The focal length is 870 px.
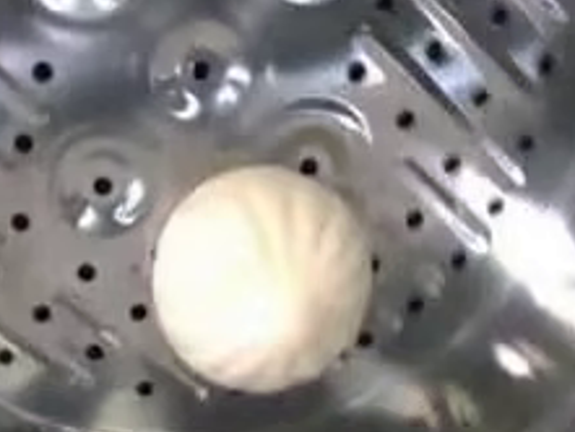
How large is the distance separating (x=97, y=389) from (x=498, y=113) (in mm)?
175

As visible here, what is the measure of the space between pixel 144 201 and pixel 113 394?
7.7cm

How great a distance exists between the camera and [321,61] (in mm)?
297

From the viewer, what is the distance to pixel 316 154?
30.8 cm

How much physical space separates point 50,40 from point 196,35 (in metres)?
0.048

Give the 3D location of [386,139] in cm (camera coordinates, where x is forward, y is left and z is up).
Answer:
(31.0, -3.3, 2.6)

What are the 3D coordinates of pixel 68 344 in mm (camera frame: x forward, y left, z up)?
(312, 82, -48)

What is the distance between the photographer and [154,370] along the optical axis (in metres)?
0.321

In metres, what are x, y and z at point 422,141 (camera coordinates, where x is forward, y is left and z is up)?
(0.313, -0.046, 0.026)

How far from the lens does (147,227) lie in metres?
0.304

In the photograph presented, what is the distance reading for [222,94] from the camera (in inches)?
11.58

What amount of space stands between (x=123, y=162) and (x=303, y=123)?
63 millimetres

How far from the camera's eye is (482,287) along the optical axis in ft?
1.067

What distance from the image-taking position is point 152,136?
0.963 ft

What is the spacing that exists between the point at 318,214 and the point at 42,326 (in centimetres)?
10.9

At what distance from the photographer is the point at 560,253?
30.9 centimetres

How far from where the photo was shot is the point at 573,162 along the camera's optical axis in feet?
1.052

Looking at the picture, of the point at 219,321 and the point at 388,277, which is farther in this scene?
the point at 388,277

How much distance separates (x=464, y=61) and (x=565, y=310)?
0.294 feet

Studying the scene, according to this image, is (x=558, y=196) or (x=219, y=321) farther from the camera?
(x=558, y=196)
